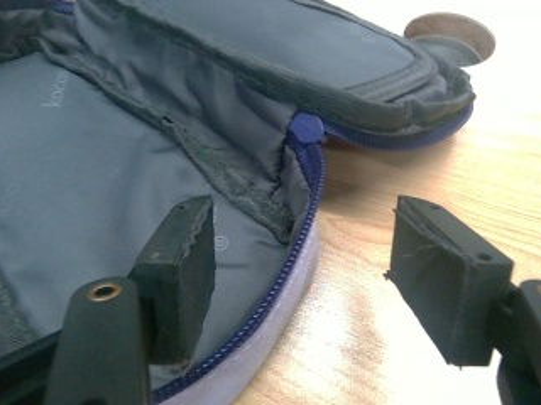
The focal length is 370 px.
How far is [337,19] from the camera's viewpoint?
7.31 inches

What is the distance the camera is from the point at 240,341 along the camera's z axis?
0.09 meters

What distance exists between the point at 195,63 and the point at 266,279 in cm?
9.6

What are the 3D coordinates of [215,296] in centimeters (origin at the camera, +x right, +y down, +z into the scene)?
(-1.9, 3.3, 13.0)

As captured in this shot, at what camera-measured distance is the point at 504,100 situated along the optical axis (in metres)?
0.18

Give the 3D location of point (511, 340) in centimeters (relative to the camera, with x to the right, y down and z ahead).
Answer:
(4.4, 2.5, 6.6)

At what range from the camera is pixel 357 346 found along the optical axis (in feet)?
0.41

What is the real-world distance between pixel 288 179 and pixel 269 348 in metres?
0.06

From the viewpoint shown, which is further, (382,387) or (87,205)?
(87,205)

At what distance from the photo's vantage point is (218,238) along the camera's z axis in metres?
0.14

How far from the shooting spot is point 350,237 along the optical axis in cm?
14.7

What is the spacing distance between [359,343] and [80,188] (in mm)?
130

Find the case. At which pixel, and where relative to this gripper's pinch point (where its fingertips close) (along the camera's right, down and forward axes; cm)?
(43, 169), offset (-11.2, -2.1, 5.2)

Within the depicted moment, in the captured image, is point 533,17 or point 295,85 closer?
point 295,85

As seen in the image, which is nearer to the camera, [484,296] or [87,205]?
[484,296]

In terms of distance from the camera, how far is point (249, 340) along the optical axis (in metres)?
0.09

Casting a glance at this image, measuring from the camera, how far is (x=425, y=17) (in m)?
0.22

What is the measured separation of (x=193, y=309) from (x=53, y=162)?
12.8cm
